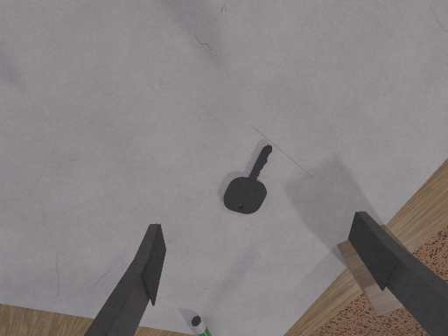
3.6 in — is the key @ (248, 188) closer than that to the camera? Answer yes or no.
Answer:
no
Looking at this photo, what's the depth of the battery @ (200, 327)? [inches] Round it.
Answer:
approx. 9 in
In this photo, does the spot at pixel (211, 319) lie less than 20 in from the point the shot was taken from? Answer yes or no.
Answer:
yes
How far into the scene is the spot at pixel (361, 183), counting from the camera? [inches] Round it.
Answer:
approx. 7 in
